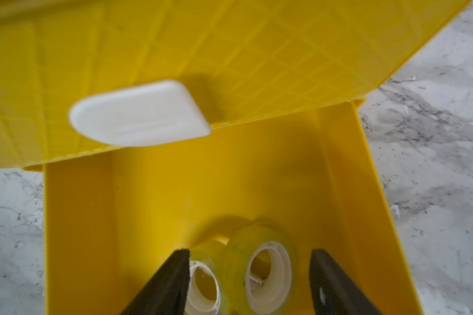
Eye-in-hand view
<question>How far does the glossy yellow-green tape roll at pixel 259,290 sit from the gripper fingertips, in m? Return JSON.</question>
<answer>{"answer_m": 0.051}</answer>
